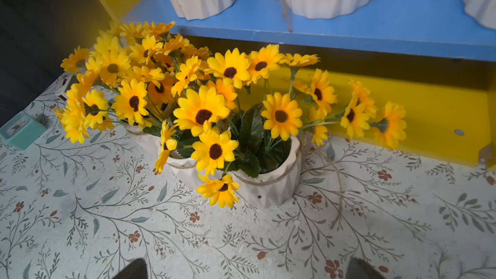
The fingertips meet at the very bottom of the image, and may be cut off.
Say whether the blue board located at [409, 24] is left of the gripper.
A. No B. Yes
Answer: A.
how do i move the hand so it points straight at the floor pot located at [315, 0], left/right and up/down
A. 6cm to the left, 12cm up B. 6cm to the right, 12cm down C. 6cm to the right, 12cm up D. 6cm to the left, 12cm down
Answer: C.
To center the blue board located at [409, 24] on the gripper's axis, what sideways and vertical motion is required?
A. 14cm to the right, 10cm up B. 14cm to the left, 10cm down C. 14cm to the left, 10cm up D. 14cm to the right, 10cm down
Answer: A.
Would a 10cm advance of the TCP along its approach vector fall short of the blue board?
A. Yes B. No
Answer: A.
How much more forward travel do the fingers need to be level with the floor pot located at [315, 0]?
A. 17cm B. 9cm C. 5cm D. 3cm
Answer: A.
